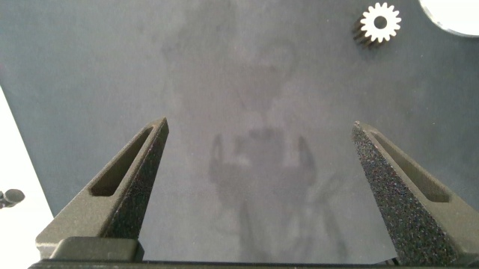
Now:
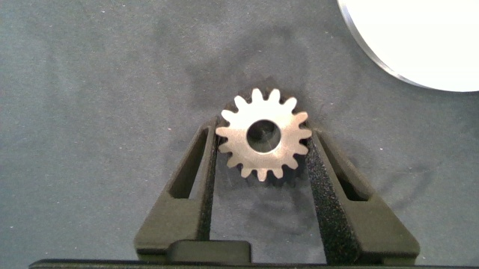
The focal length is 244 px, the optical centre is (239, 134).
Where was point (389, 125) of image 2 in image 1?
[427, 47]
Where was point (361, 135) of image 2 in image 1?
[413, 48]
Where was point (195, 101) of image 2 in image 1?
[343, 12]
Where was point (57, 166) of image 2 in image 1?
[271, 24]
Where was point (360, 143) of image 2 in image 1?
[411, 52]
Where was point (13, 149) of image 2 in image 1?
[256, 11]
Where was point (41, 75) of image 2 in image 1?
out of view
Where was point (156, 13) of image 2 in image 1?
out of view
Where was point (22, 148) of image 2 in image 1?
[260, 12]
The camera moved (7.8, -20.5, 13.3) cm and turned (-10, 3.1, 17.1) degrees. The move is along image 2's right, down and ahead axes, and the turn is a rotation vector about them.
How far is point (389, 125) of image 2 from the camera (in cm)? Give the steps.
Same point in image 1: (427, 47)
Lens distortion: small
Without the rotation = (427, 47) rotated by (10, -3.1, -17.1) degrees = (383, -55)
Parallax in y = -55 - 125 = -180 px
Pixels from centre = -55 - 134 = -189 px
Depth = (focal length * move down - pixels from centre * move ahead) / parallax = (244 * (-20.5) - (-189) * 13.3) / (-180) = (-5002 - (-2513.7)) / (-180) = -2488.3 / (-180) = 13.8 cm
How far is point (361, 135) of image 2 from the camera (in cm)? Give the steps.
Same point in image 1: (413, 48)
Lens distortion: small
Without the rotation = (413, 48) rotated by (10, -3.1, -17.1) degrees = (369, -49)
Parallax in y = -49 - 135 = -184 px
Pixels from centre = -49 - 134 = -183 px
Depth = (focal length * move down - pixels from centre * move ahead) / parallax = (244 * (-20.5) - (-183) * 13.3) / (-184) = (-5002 - (-2433.9)) / (-184) = -2568.1 / (-184) = 14.0 cm
